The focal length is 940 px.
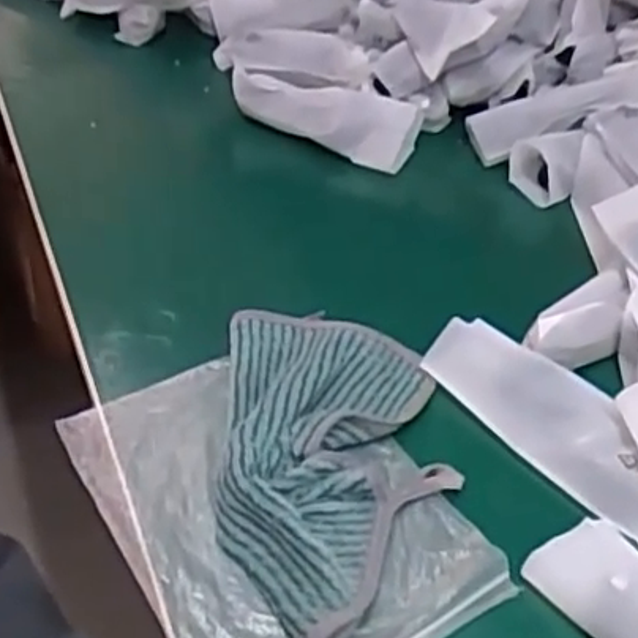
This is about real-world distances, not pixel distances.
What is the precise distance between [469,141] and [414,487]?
1.142 ft

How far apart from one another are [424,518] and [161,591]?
5.06 inches

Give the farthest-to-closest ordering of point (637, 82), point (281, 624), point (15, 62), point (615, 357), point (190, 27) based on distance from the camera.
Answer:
point (15, 62), point (190, 27), point (637, 82), point (615, 357), point (281, 624)

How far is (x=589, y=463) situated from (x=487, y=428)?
2.22 inches

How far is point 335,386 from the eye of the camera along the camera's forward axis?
0.523 meters

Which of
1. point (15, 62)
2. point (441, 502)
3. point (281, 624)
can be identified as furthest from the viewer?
point (15, 62)

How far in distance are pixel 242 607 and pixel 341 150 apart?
37.4 centimetres

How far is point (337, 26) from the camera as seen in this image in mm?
794

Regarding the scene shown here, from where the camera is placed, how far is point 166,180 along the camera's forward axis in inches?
38.25

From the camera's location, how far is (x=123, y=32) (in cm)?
84.6

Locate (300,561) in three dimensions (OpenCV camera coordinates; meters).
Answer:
(-0.008, 0.110, 0.433)

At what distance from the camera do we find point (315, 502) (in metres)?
0.467

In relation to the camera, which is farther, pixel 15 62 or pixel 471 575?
pixel 15 62

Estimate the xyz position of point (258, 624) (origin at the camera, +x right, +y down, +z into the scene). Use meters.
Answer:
(-0.027, 0.136, 0.427)

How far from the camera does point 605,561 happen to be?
0.435m

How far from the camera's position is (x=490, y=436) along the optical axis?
0.500 metres

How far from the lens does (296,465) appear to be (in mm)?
477

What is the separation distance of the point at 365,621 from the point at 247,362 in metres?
0.171

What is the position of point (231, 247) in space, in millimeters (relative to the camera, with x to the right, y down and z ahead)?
(-94, -78, 1029)

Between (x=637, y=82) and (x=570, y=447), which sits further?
(x=637, y=82)

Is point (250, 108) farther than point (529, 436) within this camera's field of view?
Yes

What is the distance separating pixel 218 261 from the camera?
104.8 cm

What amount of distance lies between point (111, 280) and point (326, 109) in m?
0.482
